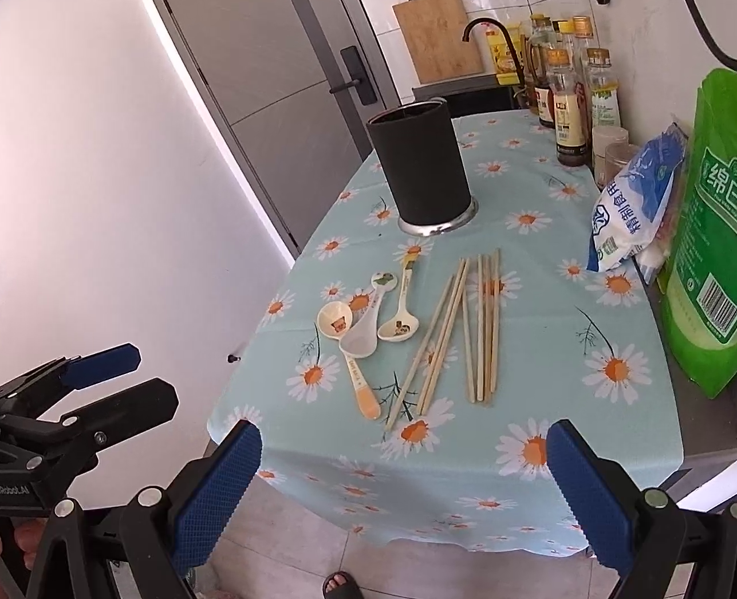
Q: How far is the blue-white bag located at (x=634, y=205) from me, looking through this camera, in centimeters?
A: The blue-white bag located at (x=634, y=205) sits about 28.0 cm away.
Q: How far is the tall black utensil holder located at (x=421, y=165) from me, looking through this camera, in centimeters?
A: The tall black utensil holder located at (x=421, y=165) sits about 40.8 cm away.
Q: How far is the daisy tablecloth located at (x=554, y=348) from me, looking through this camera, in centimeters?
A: The daisy tablecloth located at (x=554, y=348) sits about 27.3 cm away.
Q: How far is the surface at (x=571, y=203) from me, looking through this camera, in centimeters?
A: The surface at (x=571, y=203) sits about 40.8 cm away.
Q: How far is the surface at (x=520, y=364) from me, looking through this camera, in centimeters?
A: The surface at (x=520, y=364) sits about 27.7 cm away.
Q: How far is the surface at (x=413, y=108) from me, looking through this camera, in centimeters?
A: The surface at (x=413, y=108) sits about 44.4 cm away.
